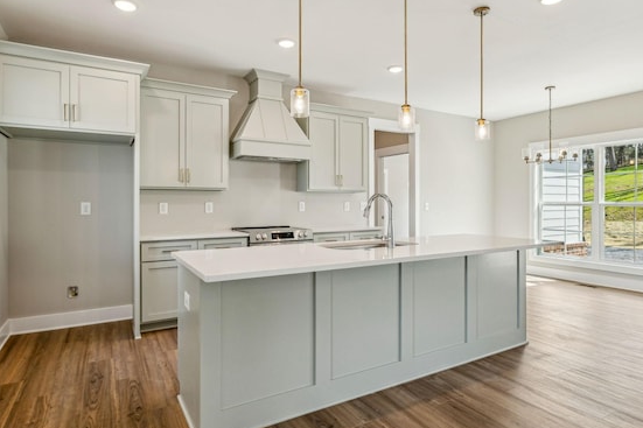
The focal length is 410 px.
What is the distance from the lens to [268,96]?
14.3ft

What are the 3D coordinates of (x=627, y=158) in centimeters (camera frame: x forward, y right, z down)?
(549, 410, -76)

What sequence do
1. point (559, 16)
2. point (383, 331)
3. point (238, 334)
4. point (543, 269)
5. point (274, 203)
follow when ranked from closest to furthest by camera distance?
point (238, 334) → point (383, 331) → point (559, 16) → point (274, 203) → point (543, 269)

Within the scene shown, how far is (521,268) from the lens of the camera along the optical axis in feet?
10.9

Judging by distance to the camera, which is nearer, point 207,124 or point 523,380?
point 523,380

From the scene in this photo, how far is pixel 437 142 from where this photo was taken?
20.6 ft

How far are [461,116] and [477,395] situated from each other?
5.03 meters

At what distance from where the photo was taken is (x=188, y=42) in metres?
3.52

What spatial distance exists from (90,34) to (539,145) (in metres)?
6.15

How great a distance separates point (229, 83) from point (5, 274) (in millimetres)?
2756

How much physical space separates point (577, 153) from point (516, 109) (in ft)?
3.49

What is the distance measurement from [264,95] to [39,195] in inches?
92.0

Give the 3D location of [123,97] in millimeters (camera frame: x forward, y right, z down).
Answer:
(3414, -1691, -997)

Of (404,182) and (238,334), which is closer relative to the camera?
(238,334)

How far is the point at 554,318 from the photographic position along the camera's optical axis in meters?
4.10

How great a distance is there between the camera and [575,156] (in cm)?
553

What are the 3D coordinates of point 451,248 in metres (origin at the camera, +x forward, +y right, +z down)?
(2.68, 0.85, 0.23)

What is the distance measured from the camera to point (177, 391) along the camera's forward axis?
8.36 ft

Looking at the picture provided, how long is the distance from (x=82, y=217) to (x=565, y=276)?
20.8ft

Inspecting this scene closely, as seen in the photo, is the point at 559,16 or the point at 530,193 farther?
the point at 530,193

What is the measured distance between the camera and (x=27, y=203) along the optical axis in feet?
11.7

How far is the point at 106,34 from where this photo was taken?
3.34m

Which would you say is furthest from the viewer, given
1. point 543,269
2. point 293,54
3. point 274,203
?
point 543,269
